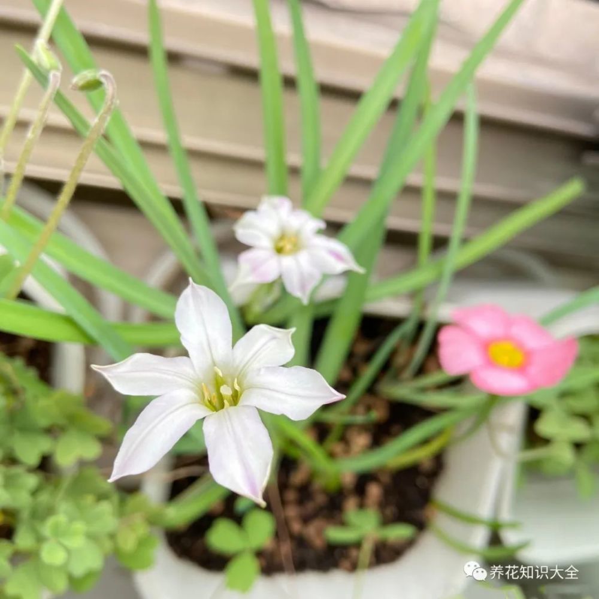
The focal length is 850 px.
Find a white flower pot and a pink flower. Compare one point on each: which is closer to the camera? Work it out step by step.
White flower pot: at (452, 484), depth ≈ 24.8 cm
Pink flower: at (504, 351), depth ≈ 20.9 cm
Comparison: 20.9 < 24.8
Closer to the camera: pink flower
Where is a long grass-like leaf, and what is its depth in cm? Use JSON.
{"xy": [455, 229], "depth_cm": 21.5}
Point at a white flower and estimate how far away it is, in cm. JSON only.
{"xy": [216, 394], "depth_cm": 16.1}
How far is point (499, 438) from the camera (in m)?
0.229
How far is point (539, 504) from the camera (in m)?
0.251
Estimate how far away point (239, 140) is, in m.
0.249
